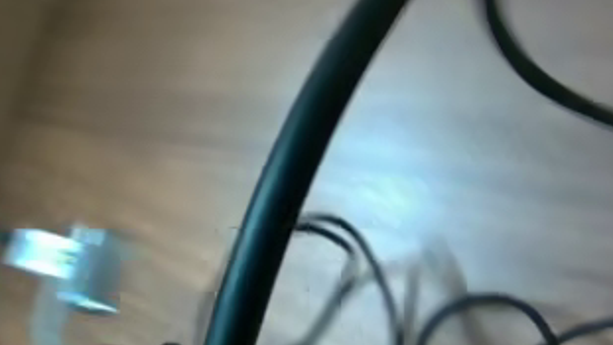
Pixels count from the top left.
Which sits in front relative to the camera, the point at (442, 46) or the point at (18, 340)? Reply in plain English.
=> Looking at the point at (442, 46) and the point at (18, 340), what sits nearer the lens is the point at (442, 46).
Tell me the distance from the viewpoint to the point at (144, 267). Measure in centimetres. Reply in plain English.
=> Along the camera's viewing axis, the point at (144, 267) is 62.0 centimetres out.
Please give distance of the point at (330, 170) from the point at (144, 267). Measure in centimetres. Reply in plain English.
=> Straight-line distance, the point at (330, 170) to the point at (144, 267): 22.3 centimetres.
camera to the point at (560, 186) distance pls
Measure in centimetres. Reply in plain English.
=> The camera sees the point at (560, 186) at a depth of 42.8 centimetres.
